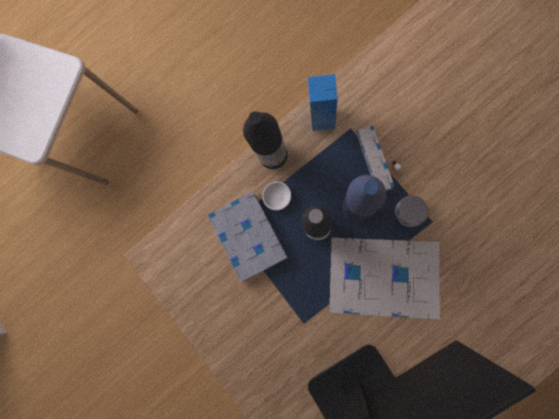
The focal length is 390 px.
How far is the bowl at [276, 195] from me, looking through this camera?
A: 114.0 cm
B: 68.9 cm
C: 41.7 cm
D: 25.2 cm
A

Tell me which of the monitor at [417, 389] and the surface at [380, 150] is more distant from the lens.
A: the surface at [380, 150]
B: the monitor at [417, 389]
A

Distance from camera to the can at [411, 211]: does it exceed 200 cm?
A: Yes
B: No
B

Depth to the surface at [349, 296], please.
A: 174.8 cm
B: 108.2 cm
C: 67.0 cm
B

